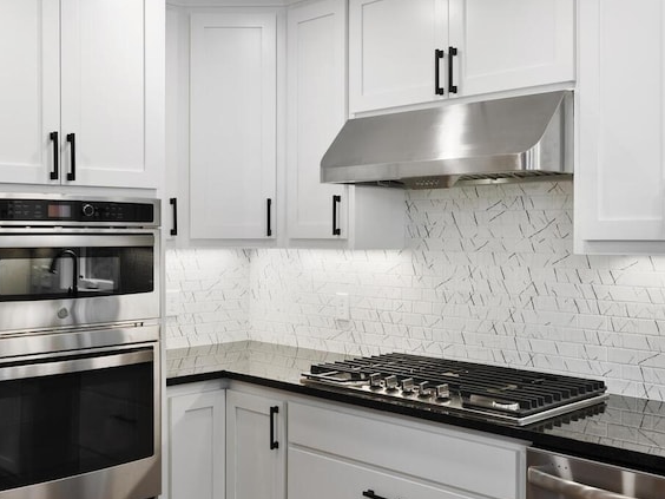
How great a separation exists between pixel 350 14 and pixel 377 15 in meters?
0.16

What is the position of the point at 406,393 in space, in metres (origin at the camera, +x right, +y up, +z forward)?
(0.25, -0.49, 2.69)

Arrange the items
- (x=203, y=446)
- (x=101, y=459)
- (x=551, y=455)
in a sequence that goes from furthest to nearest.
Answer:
(x=203, y=446) → (x=101, y=459) → (x=551, y=455)

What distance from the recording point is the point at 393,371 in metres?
2.97

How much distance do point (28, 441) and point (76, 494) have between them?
0.86 feet

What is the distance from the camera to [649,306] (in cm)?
270

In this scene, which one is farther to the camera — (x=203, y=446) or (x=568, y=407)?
(x=203, y=446)

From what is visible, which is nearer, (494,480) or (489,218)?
(494,480)

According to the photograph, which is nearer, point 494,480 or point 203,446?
point 494,480

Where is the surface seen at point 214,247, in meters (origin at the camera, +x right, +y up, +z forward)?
(-0.54, 0.01, 3.57)

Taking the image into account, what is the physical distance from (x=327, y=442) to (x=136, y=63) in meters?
1.55

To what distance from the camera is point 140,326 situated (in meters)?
2.84

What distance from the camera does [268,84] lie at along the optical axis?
3570 millimetres

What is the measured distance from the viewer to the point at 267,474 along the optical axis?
3.15 metres

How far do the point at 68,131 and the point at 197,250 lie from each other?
1292 mm

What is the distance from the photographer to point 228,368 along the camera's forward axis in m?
3.32

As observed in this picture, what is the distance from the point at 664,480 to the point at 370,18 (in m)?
2.05

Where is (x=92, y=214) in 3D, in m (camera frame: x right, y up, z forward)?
(-0.82, 0.12, 2.69)

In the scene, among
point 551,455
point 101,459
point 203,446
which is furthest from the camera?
point 203,446

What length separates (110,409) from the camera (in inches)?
109

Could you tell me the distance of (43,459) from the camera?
258 cm

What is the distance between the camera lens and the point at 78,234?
8.71 feet

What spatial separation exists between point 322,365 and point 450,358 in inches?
22.2
